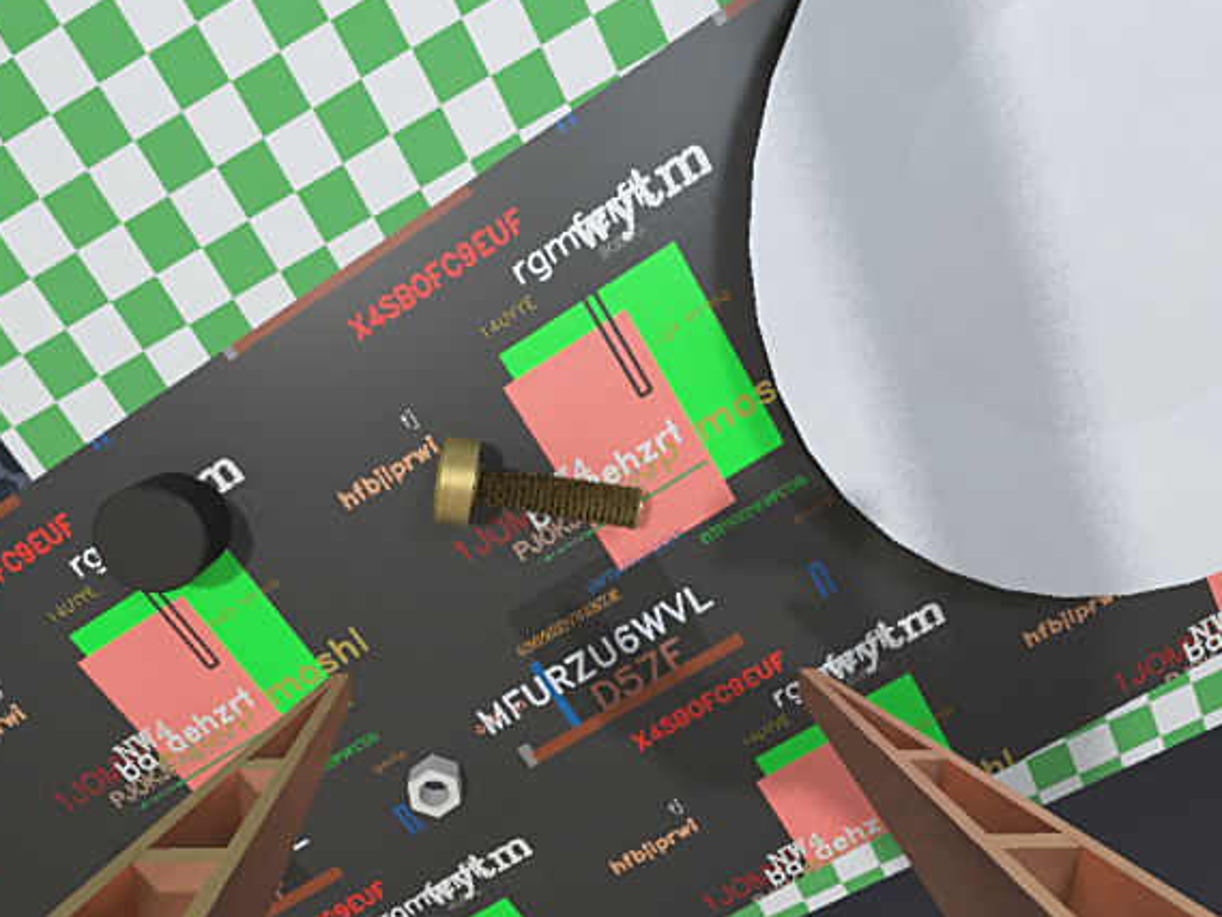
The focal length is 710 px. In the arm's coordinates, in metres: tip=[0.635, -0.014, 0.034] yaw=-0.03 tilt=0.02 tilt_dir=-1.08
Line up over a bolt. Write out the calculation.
Bolt: pixel (525, 492)
Going straight down, the gripper lands at: (542, 503)
Gap right in the picture: about -0.006 m
Gap up in the picture: about 0.004 m
Picture right, in the arm's axes = (cos(yaw), sin(yaw)) = (cos(-0.03), sin(-0.03)) = (1.000, -0.030)
Picture up, in the arm's axes = (-sin(yaw), cos(yaw)) = (0.030, 1.000)
Move = gap right * picture right + gap up * picture up = -0.006 * (1.000, -0.030) + 0.004 * (0.030, 1.000) = (-0.006, 0.004) m
Goal = tip + move = (0.635, -0.014) + (-0.006, 0.004) = (0.629, -0.010) m
Length of the move = sqrt((-0.006)^2 + 0.004^2) = 0.007 m
Already lined up (within 0.02 m)? 0.007 < 0.02, so yes
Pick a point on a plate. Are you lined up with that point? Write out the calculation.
Plate: pixel (1049, 243)
Going straight down, the gripper lands at: (542, 503)
Gap right in the picture: about 0.174 m
Gap up in the picture: about 0.086 m
Picture right, in the arm's axes = (cos(yaw), sin(yaw)) = (cos(-0.03), sin(-0.03)) = (1.000, -0.030)
Picture up, in the arm's axes = (-sin(yaw), cos(yaw)) = (0.030, 1.000)
Move = gap right * picture right + gap up * picture up = 0.174 * (1.000, -0.030) + 0.086 * (0.030, 1.000) = (0.177, 0.081) m
Goal = tip + move = (0.635, -0.014) + (0.177, 0.081) = (0.812, 0.067) m
Length of the move = sqrt(0.177^2 + 0.081^2) = 0.195 m
Lined up (within 0.02 m)? 0.195 >= 0.02, so no
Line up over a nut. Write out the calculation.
Nut: pixel (434, 797)
Going straight down, the gripper lands at: (542, 503)
Gap right in the picture: about -0.043 m
Gap up in the picture: about -0.128 m
Picture right, in the arm's axes = (cos(yaw), sin(yaw)) = (cos(-0.03), sin(-0.03)) = (1.000, -0.030)
Picture up, in the arm's axes = (-sin(yaw), cos(yaw)) = (0.030, 1.000)
Move = gap right * picture right + gap up * picture up = -0.043 * (1.000, -0.030) + (-0.128) * (0.030, 1.000) = (-0.047, -0.127) m
Goal = tip + move = (0.635, -0.014) + (-0.047, -0.127) = (0.588, -0.141) m
Length of the move = sqrt((-0.047)^2 + (-0.127)^2) = 0.135 m
Already lined up (within 0.02 m)? 0.135 >= 0.02, so no
